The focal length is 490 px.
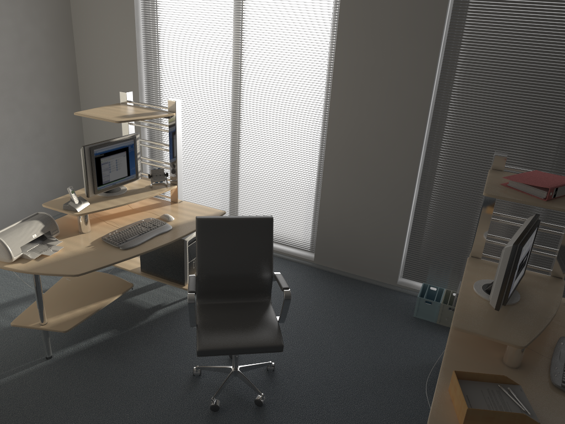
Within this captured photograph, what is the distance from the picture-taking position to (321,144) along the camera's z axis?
430cm

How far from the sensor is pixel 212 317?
2.96 metres

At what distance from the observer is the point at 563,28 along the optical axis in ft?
10.8

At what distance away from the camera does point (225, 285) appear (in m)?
3.10

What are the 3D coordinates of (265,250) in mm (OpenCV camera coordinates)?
(-106, 246, 3095)

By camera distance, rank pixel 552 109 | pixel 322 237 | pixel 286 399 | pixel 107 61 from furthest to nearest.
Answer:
pixel 107 61, pixel 322 237, pixel 552 109, pixel 286 399

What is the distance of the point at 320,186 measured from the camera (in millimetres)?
4430

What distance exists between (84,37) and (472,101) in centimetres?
375

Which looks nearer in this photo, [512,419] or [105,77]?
[512,419]

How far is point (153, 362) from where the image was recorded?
332 centimetres

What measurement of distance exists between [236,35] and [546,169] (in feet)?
8.98

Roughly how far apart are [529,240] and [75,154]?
15.0ft

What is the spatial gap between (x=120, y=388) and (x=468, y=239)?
286 cm

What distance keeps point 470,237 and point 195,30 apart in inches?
119

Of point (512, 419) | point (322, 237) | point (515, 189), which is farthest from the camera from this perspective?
point (322, 237)

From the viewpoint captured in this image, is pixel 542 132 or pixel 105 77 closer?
pixel 542 132

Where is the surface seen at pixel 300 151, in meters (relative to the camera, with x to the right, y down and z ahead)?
(0.16, -0.54, 4.41)

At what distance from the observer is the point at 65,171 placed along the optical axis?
5268 mm

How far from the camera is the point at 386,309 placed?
13.4ft

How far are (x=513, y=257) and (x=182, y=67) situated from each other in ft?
11.3

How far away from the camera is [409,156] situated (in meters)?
3.93

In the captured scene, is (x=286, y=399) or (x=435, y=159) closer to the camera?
(x=286, y=399)

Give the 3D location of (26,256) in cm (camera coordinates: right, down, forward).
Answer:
(-159, 28, 304)
